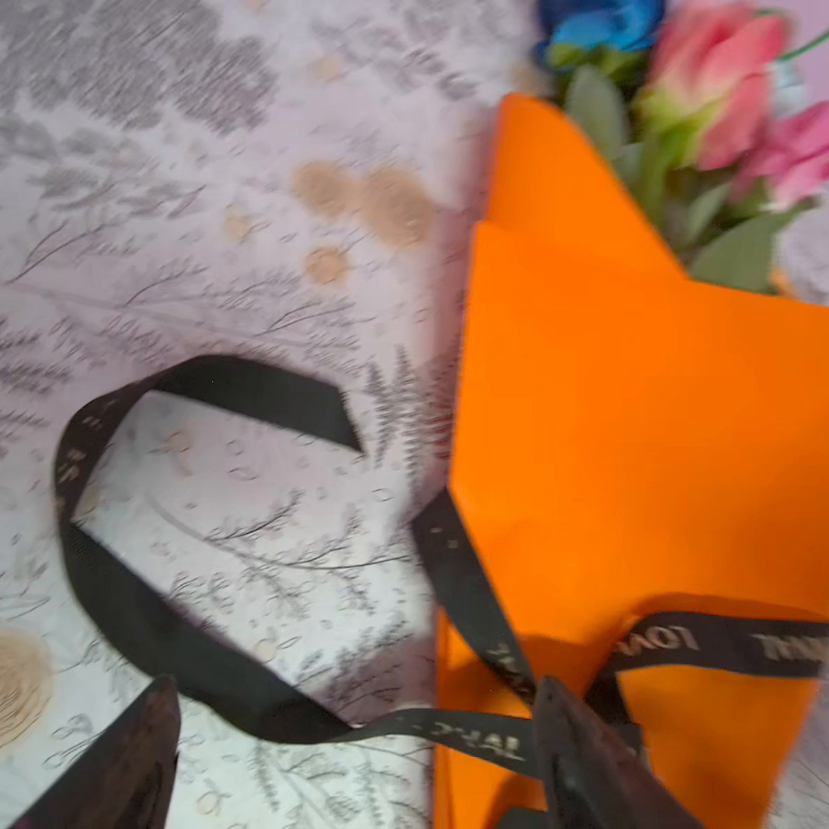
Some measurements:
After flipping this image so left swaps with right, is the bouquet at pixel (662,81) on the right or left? left
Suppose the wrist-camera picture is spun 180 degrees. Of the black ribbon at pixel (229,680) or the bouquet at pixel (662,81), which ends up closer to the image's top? the black ribbon
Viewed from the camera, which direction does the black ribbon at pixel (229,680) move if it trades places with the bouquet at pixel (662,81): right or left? right
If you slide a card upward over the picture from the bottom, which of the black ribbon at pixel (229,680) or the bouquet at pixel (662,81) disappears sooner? the black ribbon
